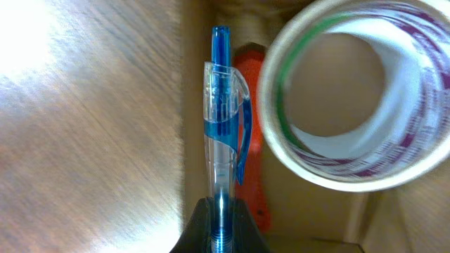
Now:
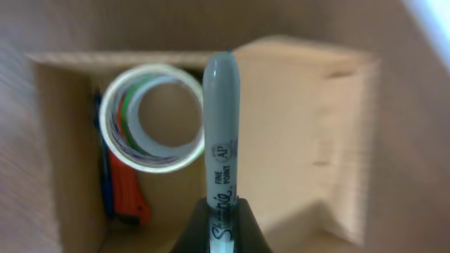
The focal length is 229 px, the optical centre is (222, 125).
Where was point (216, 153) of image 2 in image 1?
moved
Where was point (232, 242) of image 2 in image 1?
moved
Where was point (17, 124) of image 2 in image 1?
[107, 75]
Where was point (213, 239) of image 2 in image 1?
moved
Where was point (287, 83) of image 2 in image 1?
out of view
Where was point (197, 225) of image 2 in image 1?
on the gripper
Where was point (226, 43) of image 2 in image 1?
out of view
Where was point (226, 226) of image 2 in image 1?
moved
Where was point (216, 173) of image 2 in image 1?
moved
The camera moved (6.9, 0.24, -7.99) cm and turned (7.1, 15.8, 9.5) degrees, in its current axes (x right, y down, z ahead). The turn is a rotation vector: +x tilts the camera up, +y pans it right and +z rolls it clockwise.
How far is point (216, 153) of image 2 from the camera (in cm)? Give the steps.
Same point in image 1: it moved, so can't triangulate
Depth by eye ~ 7.5 cm
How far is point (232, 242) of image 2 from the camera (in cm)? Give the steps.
Same point in image 1: it moved, so can't triangulate
Depth by eye ~ 8.4 cm
